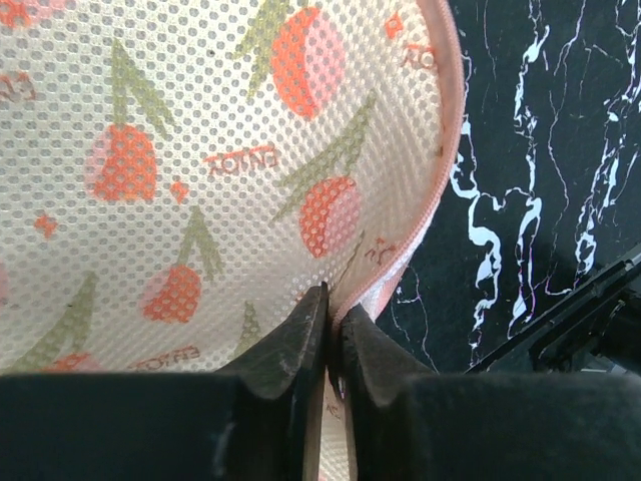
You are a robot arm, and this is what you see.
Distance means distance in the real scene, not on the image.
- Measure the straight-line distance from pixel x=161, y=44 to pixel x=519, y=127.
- I'd say 7.7 inches.
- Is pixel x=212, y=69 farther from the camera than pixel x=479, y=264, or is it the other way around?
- Pixel x=479, y=264, I'd say.
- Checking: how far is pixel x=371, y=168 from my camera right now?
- 5.9 inches or so.
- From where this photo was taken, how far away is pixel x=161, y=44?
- Maybe 4.7 inches.
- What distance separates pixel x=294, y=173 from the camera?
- 5.8 inches, roughly.
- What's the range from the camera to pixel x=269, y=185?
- Estimated at 5.7 inches.
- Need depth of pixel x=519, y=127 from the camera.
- About 9.4 inches from the camera.
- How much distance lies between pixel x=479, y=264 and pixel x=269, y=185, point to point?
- Straight line: 6.7 inches.
